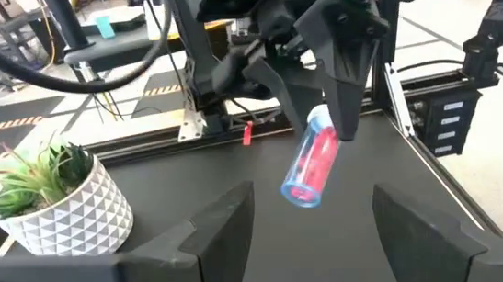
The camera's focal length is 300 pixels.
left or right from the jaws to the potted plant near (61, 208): Left
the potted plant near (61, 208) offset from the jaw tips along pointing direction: 8.5 inches
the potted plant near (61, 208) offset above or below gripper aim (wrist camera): Down 5.7 inches
